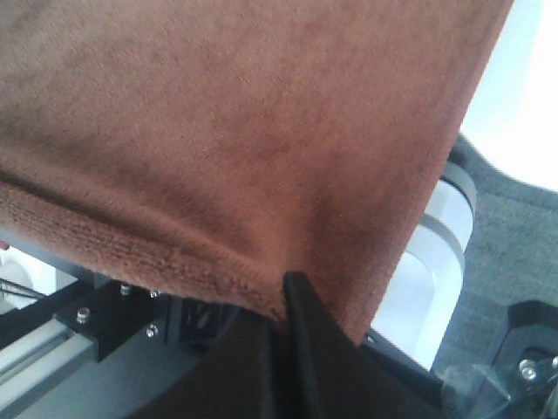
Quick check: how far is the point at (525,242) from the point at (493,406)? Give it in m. Looks like 0.937 m.
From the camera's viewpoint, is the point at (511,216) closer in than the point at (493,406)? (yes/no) no
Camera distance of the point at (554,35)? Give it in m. Looks like 0.214 m.
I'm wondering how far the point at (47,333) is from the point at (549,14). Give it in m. Roughly 0.362 m in a straight line.
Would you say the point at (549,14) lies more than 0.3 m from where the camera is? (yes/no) no
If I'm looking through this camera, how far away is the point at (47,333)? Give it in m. Roughly 0.312 m from the viewpoint.
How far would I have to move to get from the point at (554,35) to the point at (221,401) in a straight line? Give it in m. I get 0.233 m.
